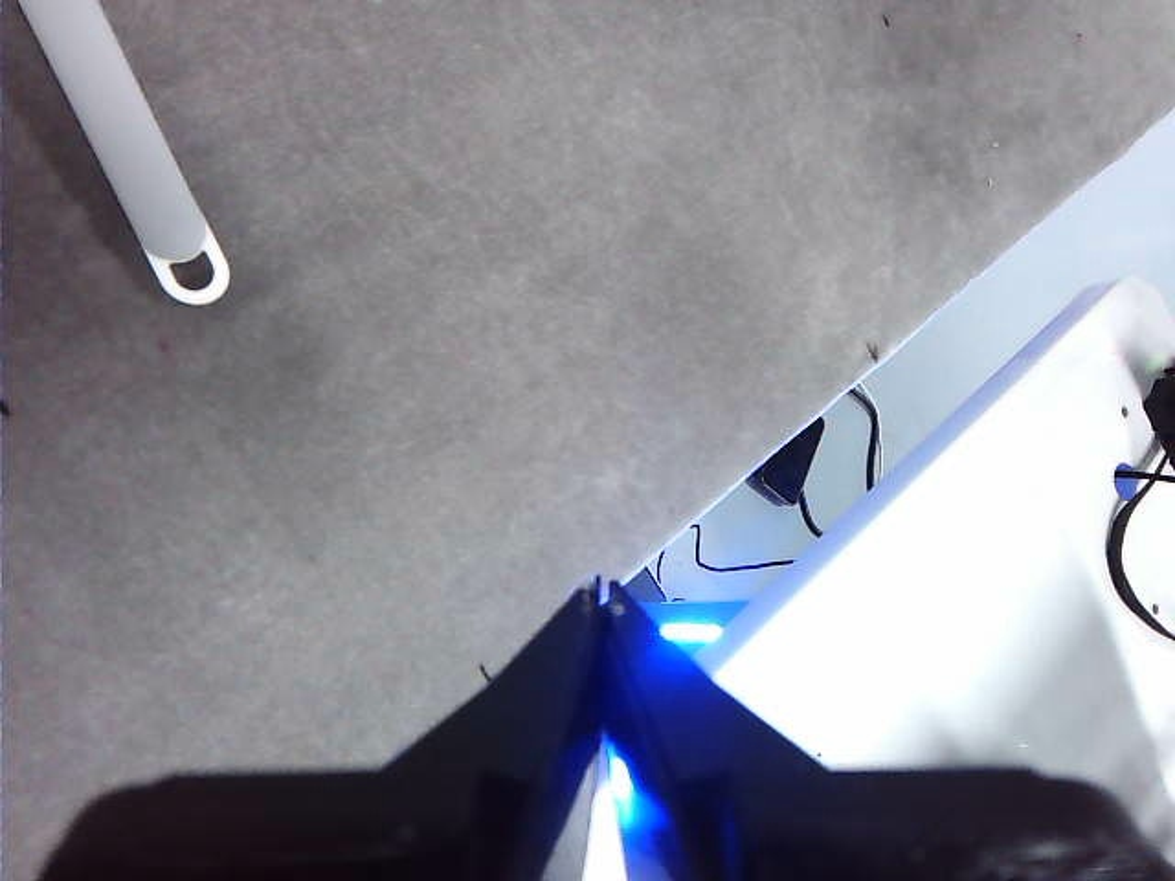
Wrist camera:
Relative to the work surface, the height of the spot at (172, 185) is 0.0 centimeters.
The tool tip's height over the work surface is 15.0 centimeters.
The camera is 27.0 centimeters above the work surface.
